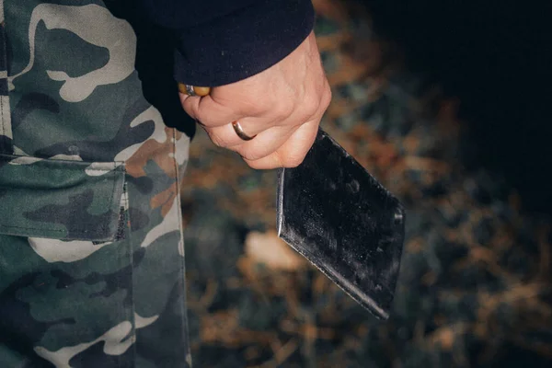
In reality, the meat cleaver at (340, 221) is 79 mm wide.
